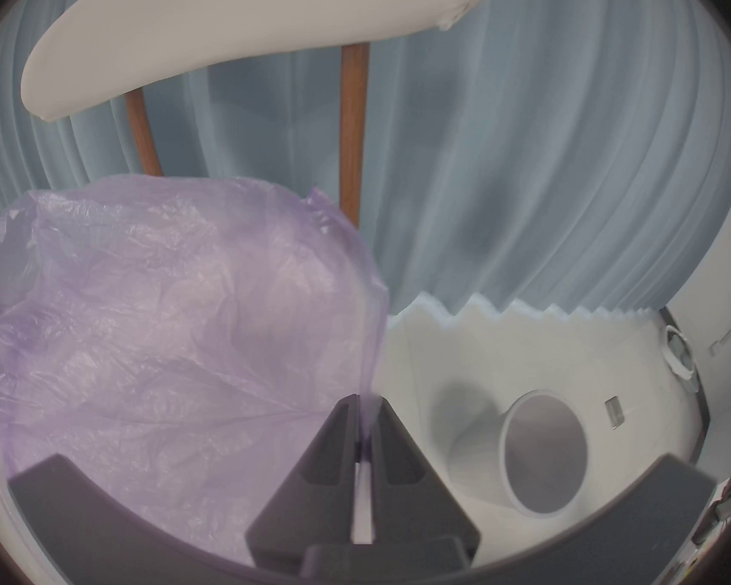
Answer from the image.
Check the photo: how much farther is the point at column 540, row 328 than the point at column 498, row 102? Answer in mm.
Approximately 413 mm.

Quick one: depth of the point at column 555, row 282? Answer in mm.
Looks like 633 mm.

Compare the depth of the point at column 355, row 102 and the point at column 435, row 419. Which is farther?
Probably the point at column 435, row 419.

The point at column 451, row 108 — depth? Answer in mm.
Somewhere near 262 mm.

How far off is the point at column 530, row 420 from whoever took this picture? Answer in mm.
380 mm, roughly.

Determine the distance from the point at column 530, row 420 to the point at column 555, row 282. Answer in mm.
~508 mm

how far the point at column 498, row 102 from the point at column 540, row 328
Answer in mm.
Estimated: 784 mm.

